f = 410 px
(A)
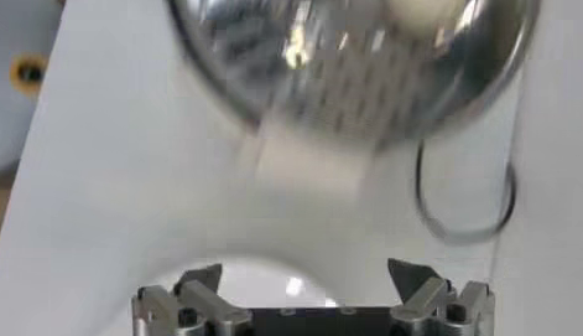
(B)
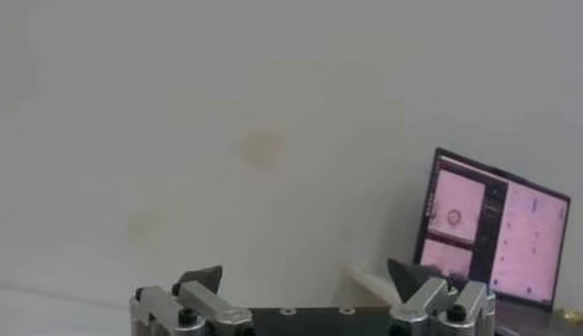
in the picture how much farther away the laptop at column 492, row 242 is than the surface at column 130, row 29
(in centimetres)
My estimate is 11.5 centimetres.
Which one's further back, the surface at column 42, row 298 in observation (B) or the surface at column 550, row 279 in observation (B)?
The surface at column 550, row 279 in observation (B) is further away.
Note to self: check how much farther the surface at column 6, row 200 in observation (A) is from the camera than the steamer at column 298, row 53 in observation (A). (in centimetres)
The gap is 70.3 centimetres.
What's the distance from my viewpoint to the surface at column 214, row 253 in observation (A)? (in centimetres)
46.2 centimetres from the camera.
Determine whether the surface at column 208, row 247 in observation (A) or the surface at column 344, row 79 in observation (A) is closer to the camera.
The surface at column 344, row 79 in observation (A).
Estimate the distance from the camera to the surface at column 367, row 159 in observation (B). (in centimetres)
About 81.3 centimetres.
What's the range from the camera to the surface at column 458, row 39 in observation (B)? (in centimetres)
86.6 centimetres, roughly.
